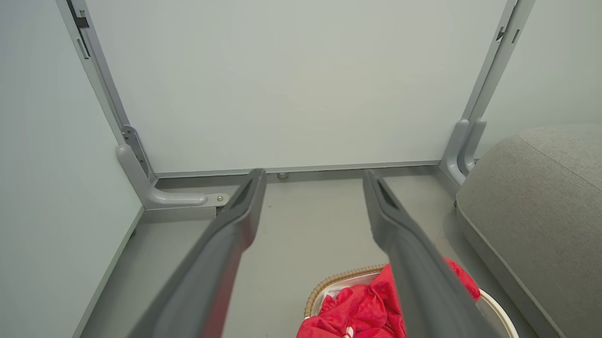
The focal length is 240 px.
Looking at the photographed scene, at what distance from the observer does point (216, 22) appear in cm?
51.0

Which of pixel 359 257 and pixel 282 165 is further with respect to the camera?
pixel 282 165

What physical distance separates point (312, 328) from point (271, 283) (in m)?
0.246

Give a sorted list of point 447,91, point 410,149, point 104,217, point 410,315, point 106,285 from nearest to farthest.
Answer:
1. point 410,315
2. point 104,217
3. point 106,285
4. point 447,91
5. point 410,149

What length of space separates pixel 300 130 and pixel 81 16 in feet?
1.759

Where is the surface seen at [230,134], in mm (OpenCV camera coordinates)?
(-194, -96, 672)

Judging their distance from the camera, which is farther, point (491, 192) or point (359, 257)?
point (359, 257)

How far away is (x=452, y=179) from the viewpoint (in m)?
0.769

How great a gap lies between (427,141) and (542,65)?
1.269 ft

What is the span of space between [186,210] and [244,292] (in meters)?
0.317

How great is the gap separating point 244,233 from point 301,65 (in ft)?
1.886

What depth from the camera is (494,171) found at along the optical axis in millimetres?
490

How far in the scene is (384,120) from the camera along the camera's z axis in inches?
27.76

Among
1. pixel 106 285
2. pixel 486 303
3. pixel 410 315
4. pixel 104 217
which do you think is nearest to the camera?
pixel 410 315

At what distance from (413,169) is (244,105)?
64.9 centimetres

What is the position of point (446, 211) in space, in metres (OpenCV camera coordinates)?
(0.447, 0.130, 0.728)

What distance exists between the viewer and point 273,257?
23.81 inches

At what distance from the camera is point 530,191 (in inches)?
16.30

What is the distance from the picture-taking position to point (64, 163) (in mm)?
383

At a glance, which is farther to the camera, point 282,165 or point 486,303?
point 282,165

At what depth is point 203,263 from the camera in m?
0.066

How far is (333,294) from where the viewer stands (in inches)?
15.97

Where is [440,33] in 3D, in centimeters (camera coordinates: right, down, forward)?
(34.9, -33.9, 57.6)
